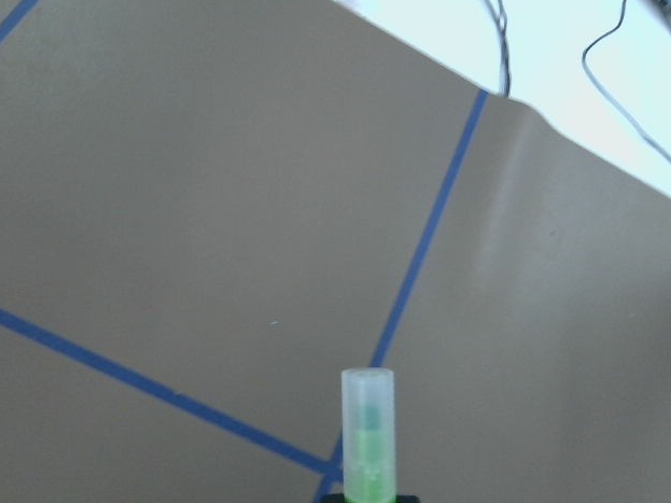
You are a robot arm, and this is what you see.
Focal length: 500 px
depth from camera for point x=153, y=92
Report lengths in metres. 0.447 m.
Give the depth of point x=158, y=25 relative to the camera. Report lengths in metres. That's 0.466 m.
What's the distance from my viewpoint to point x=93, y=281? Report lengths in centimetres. I'd estimate 38.8 cm.
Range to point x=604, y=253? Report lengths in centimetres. Close to 52.7 cm.
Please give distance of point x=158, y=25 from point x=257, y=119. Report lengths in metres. 0.127 m or so.
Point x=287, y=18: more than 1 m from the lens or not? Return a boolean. False
